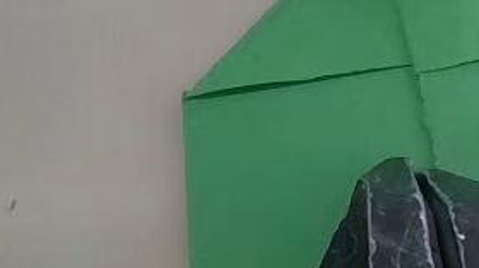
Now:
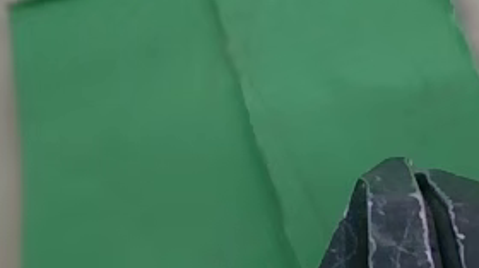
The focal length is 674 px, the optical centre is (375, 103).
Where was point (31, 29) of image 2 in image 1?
[208, 126]
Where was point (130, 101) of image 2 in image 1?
hidden
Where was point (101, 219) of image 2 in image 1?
out of view
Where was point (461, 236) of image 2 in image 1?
on the gripper
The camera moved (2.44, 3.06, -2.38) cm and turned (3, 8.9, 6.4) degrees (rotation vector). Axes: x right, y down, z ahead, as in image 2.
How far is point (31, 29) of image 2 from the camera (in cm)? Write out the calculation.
Match in image 1: (208, 126)
Lens distortion: small
With the camera's turn undone = (208, 126) rotated by (-3, -8.9, -6.4) degrees = (97, 189)
Shift in y = 189 - 29 = 160 px
Pixels from centre = 189 - 103 = 86 px
Depth = (focal length * move down - pixels from centre * move ahead) / shift = (674 * 3.06 - 86 * (-2.38)) / 160 = (2062.44 - (-204.68)) / 160 = 2267.12 / 160 = 14.2 cm
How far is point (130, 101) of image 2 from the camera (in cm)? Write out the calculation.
Match in image 1: hidden, so can't triangulate
Depth by eye ≈ 12.4 cm
